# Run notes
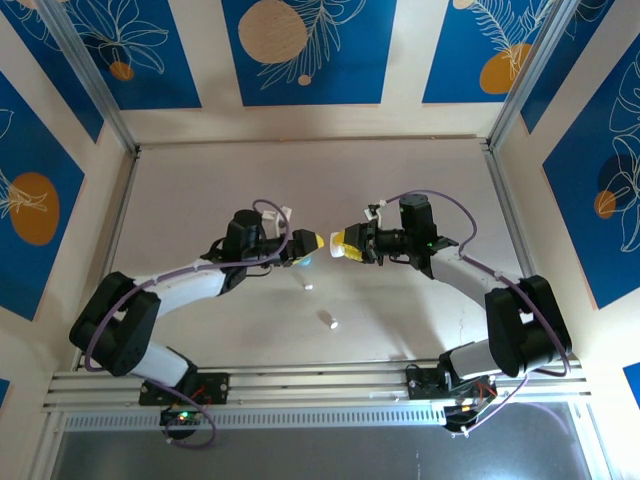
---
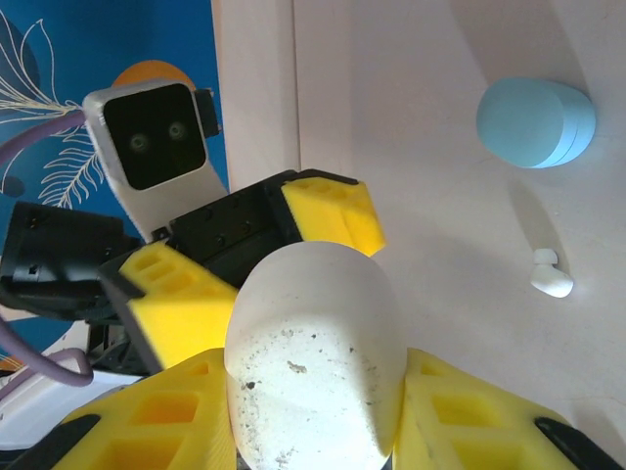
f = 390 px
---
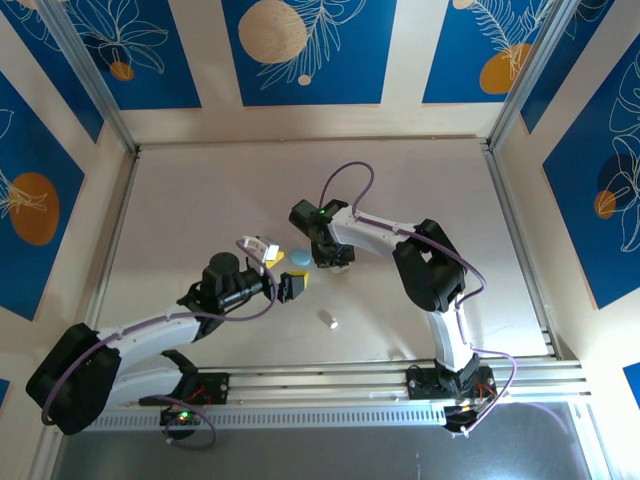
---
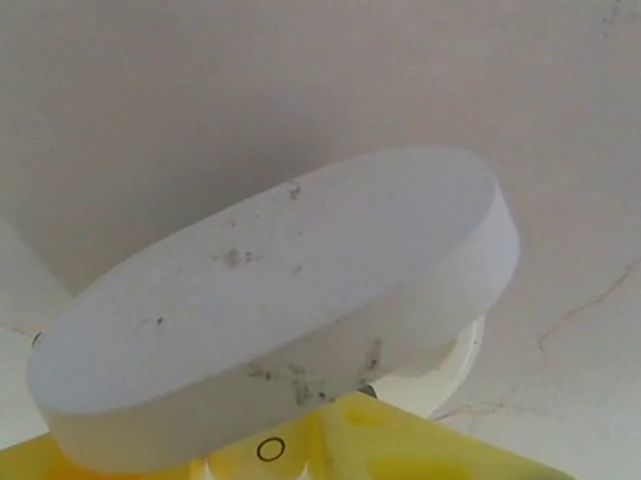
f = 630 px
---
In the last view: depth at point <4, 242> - 99 mm
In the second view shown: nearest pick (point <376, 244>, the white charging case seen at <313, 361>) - the white charging case seen at <313, 361>
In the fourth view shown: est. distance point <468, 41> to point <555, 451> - 91 mm
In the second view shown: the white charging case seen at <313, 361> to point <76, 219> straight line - 213 mm
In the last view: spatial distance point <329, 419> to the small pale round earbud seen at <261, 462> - 17 mm
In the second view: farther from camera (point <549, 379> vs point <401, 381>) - point <549, 379>
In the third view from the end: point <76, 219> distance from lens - 226 mm
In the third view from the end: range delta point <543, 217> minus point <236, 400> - 143 mm
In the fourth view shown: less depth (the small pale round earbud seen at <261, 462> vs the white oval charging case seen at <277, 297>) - the white oval charging case
